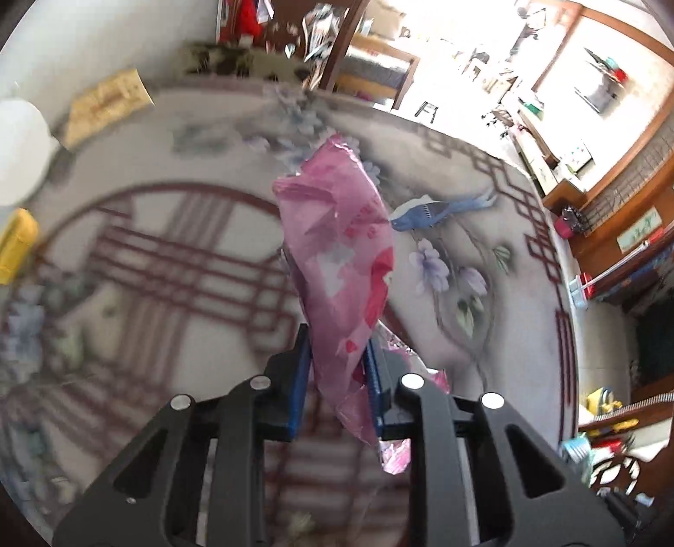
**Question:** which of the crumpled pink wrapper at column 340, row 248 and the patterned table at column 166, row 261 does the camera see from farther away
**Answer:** the patterned table

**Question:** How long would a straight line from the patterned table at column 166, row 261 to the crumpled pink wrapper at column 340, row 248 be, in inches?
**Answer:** 6.4 inches

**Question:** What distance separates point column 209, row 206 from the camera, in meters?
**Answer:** 0.207 meters

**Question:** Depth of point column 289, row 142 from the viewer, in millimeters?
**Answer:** 264 millimeters

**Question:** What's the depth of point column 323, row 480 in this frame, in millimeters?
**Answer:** 137 millimeters

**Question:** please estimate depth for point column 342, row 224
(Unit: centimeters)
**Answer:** 8.2 centimeters

